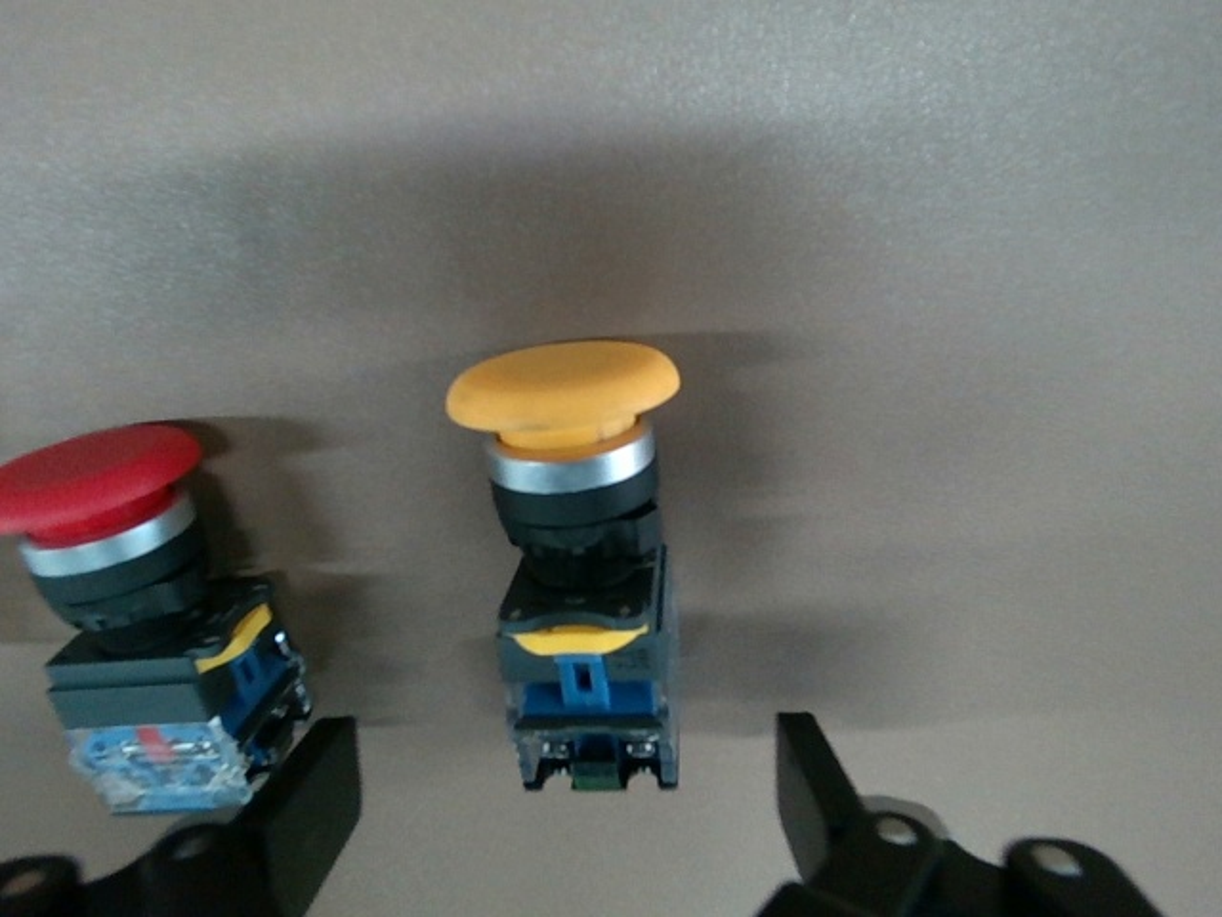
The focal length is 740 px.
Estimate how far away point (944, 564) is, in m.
0.16
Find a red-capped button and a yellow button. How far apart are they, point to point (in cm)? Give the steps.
Red-capped button: at (79, 491), depth ≈ 13.3 cm
Yellow button: at (575, 392), depth ≈ 12.3 cm
Difference in the image plane ≈ 9.3 cm
Depth difference = 13.3 − 12.3 = 1.0 cm
Total distance = √(difference in the image plane² + depth difference²) = √(9.3² + 1.0²) = 9.4 cm
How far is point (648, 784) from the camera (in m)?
0.18
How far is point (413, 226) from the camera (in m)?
0.14
